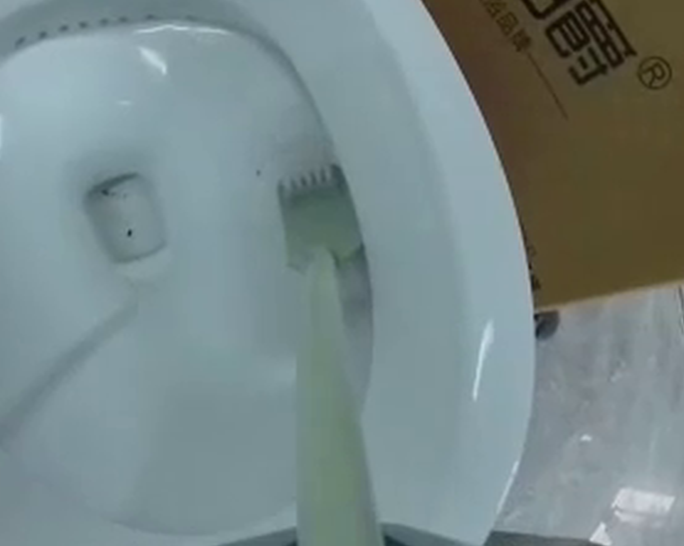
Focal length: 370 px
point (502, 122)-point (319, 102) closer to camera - point (319, 102)
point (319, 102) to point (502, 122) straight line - 32.0cm
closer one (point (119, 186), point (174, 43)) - point (174, 43)
